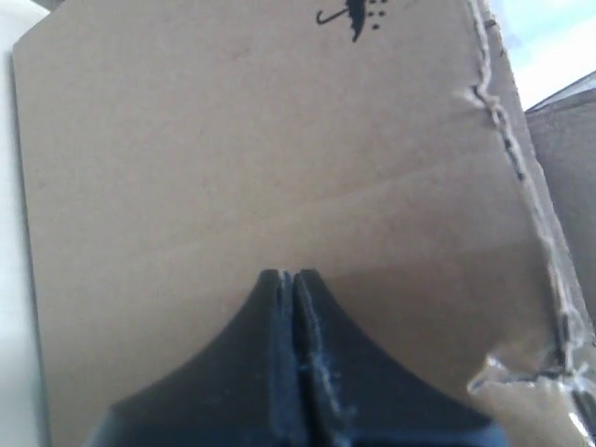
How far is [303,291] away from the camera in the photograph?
0.102m

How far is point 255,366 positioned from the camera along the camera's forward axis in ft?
0.232

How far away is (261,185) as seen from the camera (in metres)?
0.148

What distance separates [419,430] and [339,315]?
0.133 feet

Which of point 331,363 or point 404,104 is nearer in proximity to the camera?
point 331,363

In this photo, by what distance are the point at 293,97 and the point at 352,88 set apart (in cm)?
2.0

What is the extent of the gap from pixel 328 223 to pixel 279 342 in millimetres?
57

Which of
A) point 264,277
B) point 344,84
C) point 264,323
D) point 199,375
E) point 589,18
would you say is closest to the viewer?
point 199,375

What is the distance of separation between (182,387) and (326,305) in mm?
41

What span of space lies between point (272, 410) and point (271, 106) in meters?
0.108

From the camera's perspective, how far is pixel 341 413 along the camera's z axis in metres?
0.057

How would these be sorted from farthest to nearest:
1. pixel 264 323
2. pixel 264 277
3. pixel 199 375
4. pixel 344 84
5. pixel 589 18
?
pixel 589 18
pixel 344 84
pixel 264 277
pixel 264 323
pixel 199 375

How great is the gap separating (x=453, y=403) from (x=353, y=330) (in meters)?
0.027

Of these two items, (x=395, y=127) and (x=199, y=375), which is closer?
(x=199, y=375)

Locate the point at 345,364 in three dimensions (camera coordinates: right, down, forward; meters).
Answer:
(0.008, 0.026, 0.074)

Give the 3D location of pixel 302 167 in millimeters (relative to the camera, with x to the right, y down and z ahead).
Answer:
(2, -11, 140)

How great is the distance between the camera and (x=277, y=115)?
0.147 meters

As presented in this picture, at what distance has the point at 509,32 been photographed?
0.374 meters

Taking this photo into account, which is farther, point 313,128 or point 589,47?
point 589,47

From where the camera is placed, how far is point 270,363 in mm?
72

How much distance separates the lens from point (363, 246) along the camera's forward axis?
0.420ft

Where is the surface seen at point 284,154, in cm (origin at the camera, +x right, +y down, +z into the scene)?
(-0.4, -1.5, 14.4)

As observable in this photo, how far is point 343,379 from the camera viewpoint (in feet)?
0.224
